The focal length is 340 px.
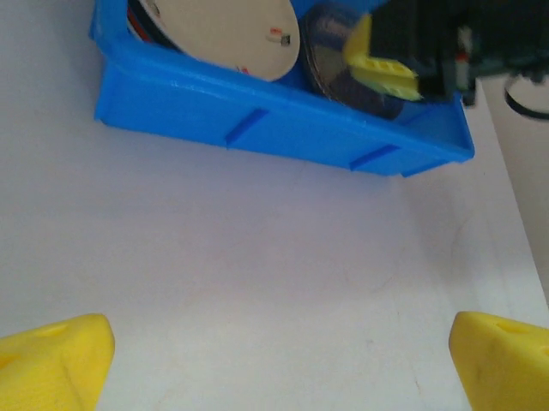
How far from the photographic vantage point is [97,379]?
0.288 ft

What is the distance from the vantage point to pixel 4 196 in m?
0.190

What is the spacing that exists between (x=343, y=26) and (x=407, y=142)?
185 millimetres

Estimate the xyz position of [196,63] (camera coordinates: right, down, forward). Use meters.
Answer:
(-0.040, -0.072, 0.172)

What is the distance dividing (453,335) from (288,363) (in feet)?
0.653

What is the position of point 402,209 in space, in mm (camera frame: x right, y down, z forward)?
(159, 5, 420)

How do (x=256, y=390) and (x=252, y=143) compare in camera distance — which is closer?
(x=256, y=390)

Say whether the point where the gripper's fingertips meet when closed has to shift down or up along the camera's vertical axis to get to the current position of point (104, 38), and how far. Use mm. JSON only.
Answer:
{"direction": "up", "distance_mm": 111}

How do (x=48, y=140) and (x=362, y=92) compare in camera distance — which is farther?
(x=362, y=92)

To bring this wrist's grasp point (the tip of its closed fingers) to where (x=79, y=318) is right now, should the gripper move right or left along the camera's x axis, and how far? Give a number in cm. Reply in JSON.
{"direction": "left", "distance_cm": 5.2}

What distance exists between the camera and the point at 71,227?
20.5 cm

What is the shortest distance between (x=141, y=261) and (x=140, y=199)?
44 mm

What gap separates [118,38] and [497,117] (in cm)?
82.7

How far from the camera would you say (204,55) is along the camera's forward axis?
26.7 cm

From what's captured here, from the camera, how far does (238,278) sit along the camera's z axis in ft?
0.857

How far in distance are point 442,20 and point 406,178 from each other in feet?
0.792

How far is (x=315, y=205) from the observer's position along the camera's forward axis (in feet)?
1.082

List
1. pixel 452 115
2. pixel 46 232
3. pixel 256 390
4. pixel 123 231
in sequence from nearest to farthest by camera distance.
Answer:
pixel 46 232, pixel 123 231, pixel 256 390, pixel 452 115

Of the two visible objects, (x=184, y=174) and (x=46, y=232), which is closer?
(x=46, y=232)

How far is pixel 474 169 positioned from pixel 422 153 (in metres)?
0.331

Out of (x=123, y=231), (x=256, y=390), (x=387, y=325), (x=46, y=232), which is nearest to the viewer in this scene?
(x=46, y=232)

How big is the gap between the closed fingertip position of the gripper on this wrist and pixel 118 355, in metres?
0.154

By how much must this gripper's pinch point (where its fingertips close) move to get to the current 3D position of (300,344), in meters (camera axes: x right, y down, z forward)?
(0.020, 0.081, 0.185)

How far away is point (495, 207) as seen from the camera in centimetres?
59.1

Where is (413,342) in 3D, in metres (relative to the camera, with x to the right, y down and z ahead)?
(0.149, 0.148, 0.362)

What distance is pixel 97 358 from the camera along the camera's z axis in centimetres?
8.8

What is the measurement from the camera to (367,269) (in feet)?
1.150
